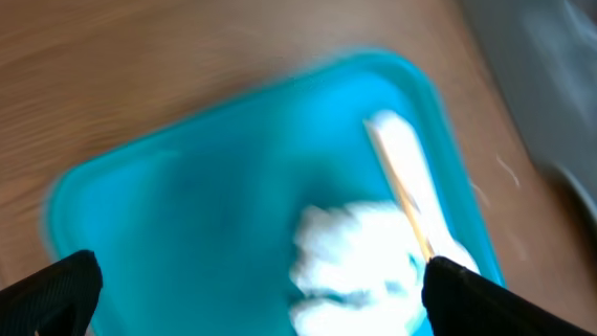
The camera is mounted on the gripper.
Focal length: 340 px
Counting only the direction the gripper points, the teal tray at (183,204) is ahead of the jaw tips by 148 millimetres.
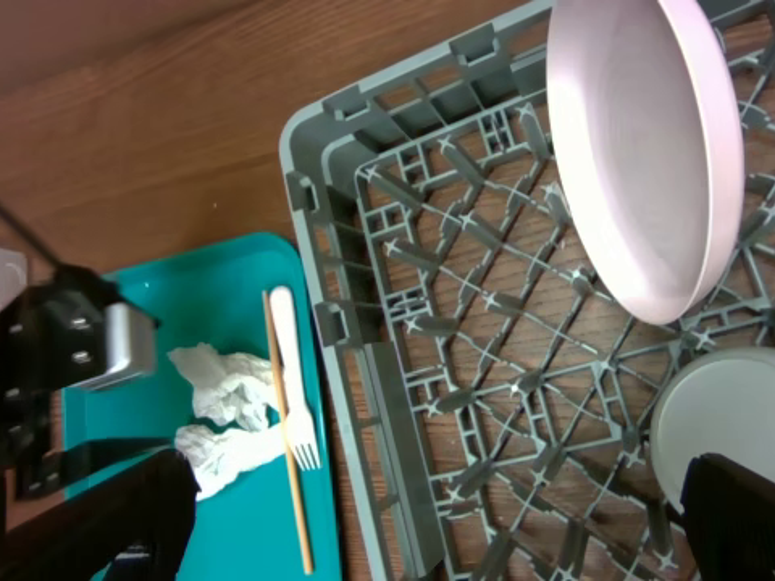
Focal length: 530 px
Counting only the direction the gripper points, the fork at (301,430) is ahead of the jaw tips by 276 millimetres.
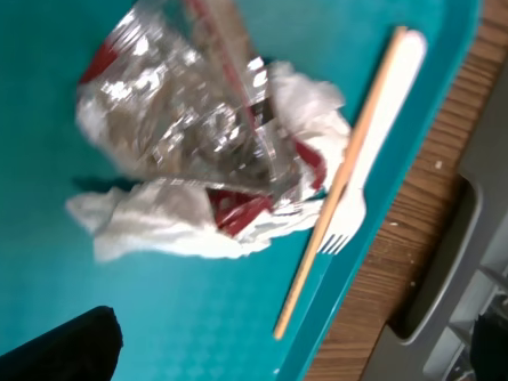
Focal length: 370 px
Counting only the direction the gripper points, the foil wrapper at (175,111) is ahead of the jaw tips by 102 millimetres.
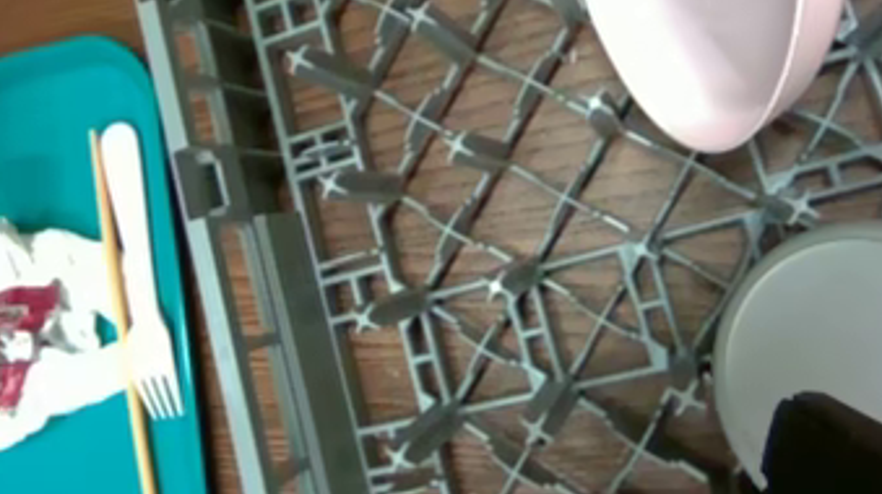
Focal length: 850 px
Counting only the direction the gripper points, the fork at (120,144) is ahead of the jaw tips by 341 millimetres.
